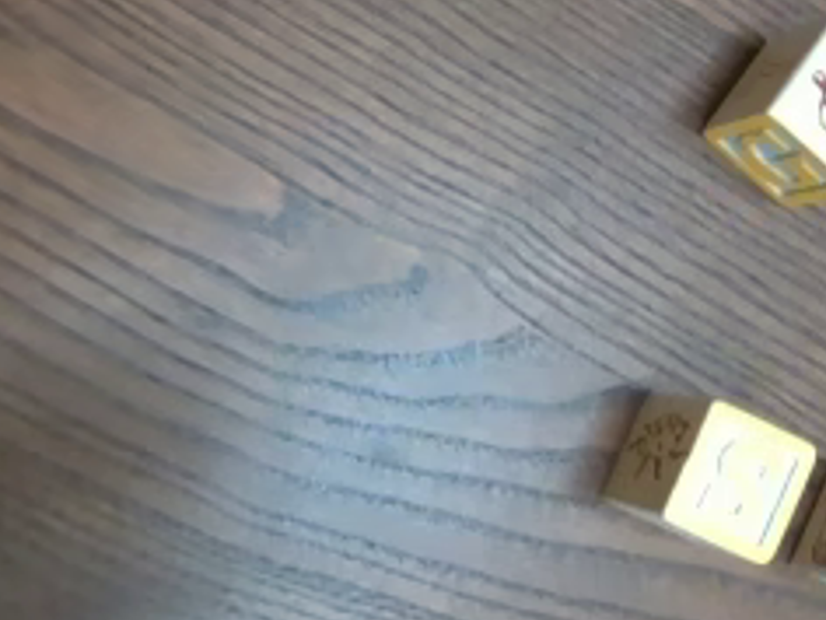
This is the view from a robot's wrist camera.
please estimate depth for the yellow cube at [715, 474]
~26.1 cm.

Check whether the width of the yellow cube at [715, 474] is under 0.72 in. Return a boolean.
False

